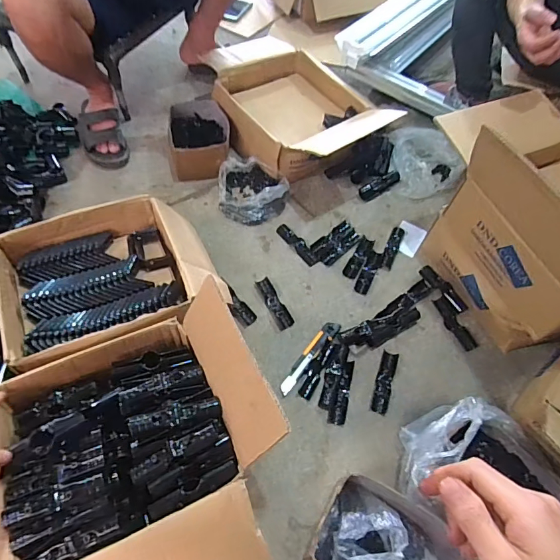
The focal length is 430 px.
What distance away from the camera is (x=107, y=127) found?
113.5 cm

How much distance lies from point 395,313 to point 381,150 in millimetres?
480

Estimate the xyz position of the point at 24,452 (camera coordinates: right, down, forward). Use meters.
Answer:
(-0.363, 0.245, 0.598)

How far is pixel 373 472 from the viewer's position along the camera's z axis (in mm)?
769

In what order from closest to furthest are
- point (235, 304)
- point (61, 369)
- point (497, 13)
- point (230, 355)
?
point (230, 355), point (61, 369), point (235, 304), point (497, 13)

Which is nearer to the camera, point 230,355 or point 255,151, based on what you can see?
point 230,355

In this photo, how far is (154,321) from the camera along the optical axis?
0.751 metres

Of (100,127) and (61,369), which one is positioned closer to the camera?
(61,369)

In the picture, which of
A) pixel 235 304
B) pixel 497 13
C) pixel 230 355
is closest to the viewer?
pixel 230 355

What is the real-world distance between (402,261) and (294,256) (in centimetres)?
25.6

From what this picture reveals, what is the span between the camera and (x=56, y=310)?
2.640ft

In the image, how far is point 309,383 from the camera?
2.731 ft

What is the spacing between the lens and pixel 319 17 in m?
1.516

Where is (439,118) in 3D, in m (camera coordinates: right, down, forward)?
(0.311, -0.316, 0.860)

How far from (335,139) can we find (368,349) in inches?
18.74

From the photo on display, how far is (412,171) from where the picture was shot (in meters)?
1.118

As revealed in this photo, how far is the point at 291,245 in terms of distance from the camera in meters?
1.024

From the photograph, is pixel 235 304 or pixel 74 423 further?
pixel 235 304

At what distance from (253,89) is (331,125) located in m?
0.262

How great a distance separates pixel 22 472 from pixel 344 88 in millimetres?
1107

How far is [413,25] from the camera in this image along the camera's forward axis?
119.7cm

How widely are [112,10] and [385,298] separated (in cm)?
93.9

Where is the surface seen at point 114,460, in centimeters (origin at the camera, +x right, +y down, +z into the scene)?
(-24.6, 26.7, 62.8)
